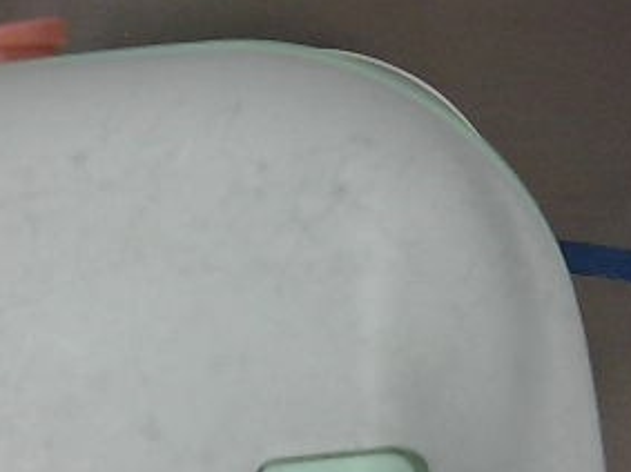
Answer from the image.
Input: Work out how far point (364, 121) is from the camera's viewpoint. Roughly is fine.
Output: 15 centimeters.
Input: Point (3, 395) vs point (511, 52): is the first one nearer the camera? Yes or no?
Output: Yes.
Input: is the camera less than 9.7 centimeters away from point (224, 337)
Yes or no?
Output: No.
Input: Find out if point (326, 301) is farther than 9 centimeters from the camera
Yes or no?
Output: Yes.
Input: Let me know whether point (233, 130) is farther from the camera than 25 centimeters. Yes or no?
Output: No.
